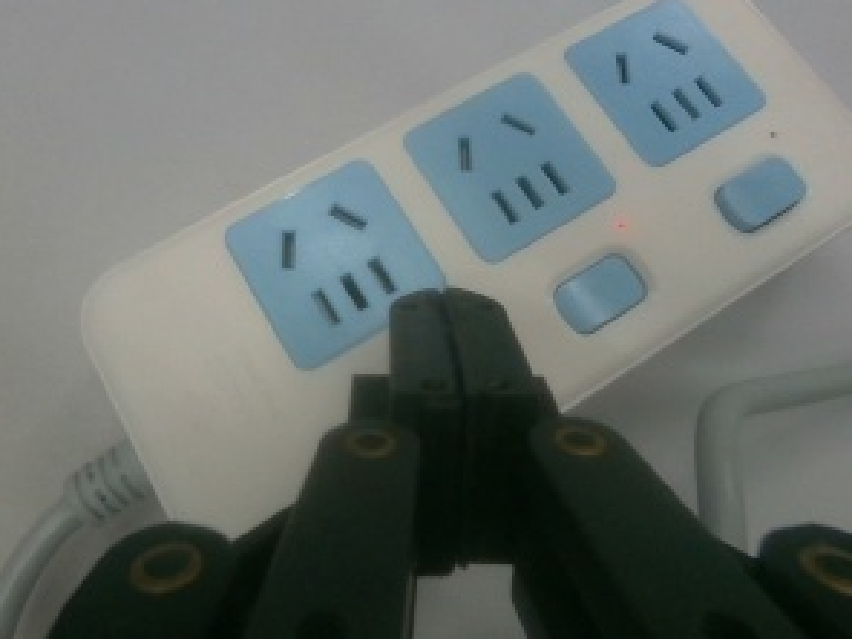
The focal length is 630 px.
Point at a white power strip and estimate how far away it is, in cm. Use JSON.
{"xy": [698, 139], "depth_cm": 13.4}
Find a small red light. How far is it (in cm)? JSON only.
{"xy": [620, 223], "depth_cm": 12.9}
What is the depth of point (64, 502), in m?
0.122
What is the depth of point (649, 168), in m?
0.132
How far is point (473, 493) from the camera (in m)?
0.079
